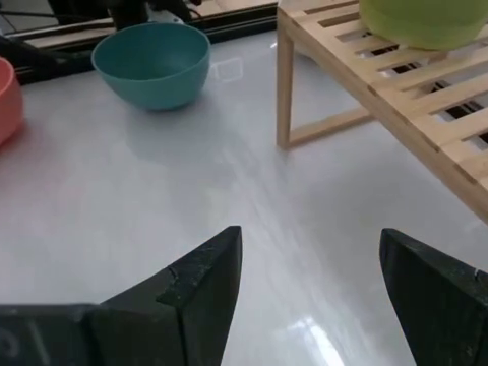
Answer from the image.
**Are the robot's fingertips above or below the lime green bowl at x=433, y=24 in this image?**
below

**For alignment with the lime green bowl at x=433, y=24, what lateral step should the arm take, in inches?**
3.8 in right

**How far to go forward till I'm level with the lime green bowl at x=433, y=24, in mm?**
162 mm

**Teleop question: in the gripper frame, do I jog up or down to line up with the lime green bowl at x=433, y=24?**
up

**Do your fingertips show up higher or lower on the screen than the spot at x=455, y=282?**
higher

